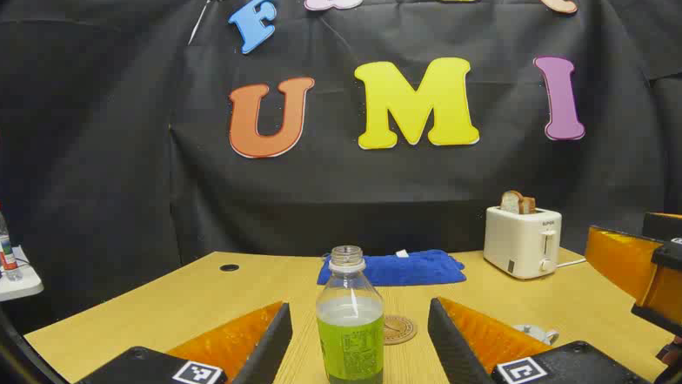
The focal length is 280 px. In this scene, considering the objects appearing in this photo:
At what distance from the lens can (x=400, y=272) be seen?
578mm

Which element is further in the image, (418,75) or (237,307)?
(418,75)

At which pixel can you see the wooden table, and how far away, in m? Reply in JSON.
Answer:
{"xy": [149, 308], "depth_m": 0.377}

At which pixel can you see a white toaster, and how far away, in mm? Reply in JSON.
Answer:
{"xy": [523, 242], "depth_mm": 460}

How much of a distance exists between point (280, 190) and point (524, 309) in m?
0.672

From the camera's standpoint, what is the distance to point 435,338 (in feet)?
0.407

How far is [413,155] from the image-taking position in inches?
27.01

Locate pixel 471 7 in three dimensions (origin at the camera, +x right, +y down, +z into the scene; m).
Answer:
(0.414, -0.684, 0.624)

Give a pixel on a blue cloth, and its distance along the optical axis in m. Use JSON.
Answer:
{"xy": [402, 269], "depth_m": 0.592}

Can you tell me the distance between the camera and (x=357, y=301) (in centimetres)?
19.2

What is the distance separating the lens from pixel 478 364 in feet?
0.246

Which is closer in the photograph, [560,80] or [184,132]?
[560,80]

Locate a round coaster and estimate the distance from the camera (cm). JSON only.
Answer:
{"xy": [398, 329], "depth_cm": 35.7}

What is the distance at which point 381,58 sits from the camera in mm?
697

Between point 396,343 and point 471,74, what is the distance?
0.758m

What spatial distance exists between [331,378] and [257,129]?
2.481 ft

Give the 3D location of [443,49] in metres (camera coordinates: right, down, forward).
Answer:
(0.292, -0.474, 0.663)

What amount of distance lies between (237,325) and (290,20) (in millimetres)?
1030

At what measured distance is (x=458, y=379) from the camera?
0.269 feet

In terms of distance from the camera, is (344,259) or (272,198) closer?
(344,259)

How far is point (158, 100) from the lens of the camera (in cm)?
75.7

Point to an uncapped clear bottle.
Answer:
(351, 326)
